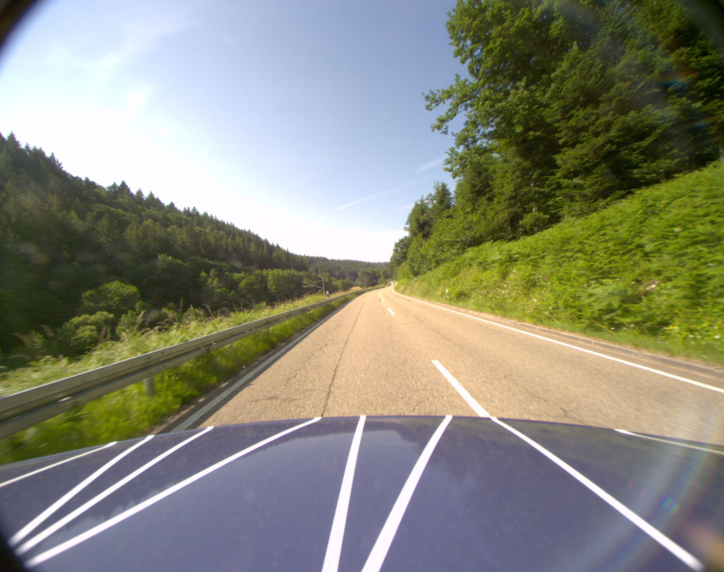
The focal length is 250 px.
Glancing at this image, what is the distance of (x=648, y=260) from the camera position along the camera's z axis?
6.45 m

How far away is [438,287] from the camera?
78.7 ft

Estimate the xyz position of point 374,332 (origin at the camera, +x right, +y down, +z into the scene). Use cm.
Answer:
(40, 155, 901)

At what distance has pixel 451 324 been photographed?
10112 mm

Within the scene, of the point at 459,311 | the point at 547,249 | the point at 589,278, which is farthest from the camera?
the point at 459,311

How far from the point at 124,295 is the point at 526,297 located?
10661 cm

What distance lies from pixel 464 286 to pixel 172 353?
624 inches

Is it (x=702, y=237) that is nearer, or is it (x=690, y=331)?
(x=690, y=331)

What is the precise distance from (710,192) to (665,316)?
3.98 m

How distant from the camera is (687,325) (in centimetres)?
495

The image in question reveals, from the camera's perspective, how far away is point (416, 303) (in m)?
20.5

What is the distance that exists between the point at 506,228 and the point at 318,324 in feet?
86.3

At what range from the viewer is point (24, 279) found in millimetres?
79135

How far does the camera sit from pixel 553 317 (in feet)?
25.5

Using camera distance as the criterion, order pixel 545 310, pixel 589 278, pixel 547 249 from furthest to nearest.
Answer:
pixel 547 249 → pixel 545 310 → pixel 589 278

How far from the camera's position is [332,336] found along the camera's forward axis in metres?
8.59

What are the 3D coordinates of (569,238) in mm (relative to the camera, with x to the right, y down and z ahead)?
(8000, -1966, 9852)

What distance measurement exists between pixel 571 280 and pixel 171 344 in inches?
449

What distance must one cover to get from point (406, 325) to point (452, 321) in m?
2.21

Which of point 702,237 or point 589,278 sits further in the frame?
point 589,278

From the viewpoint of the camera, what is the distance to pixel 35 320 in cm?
7517

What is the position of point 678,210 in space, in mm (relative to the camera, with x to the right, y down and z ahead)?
(8888, -2208, 7161)

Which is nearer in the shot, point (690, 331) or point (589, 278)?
point (690, 331)
